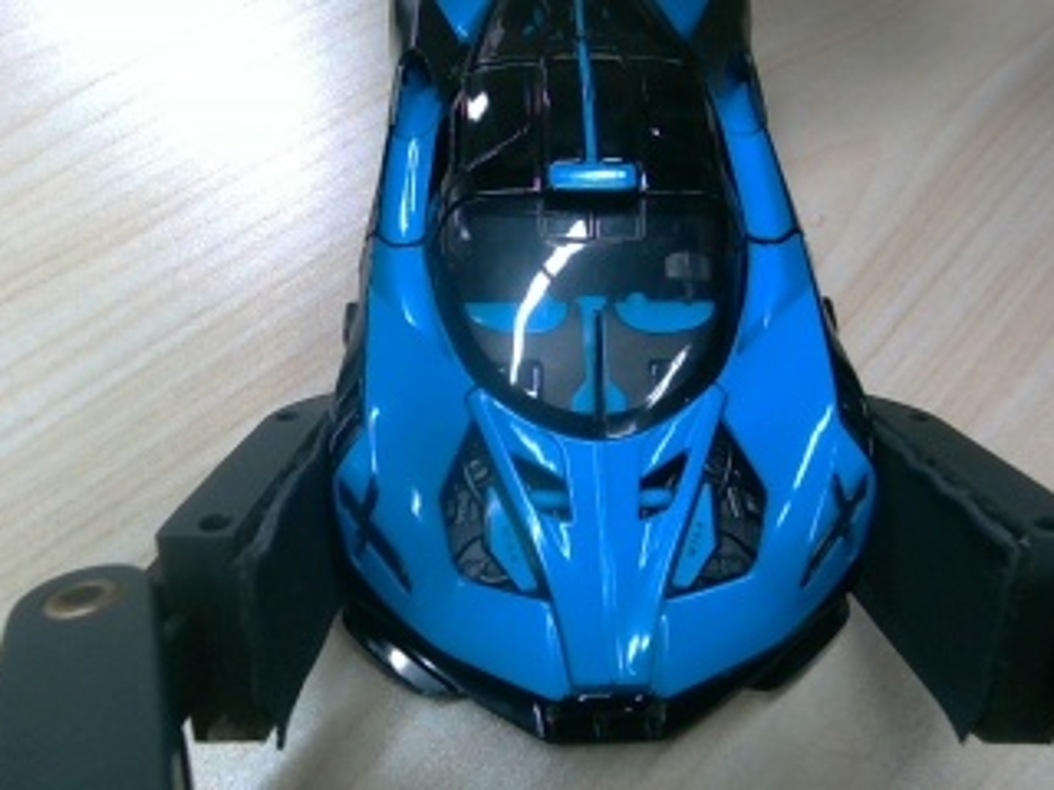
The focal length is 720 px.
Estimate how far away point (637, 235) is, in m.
0.086
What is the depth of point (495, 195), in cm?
8.7
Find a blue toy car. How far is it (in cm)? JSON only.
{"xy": [604, 475], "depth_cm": 7.7}
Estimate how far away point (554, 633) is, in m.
0.073
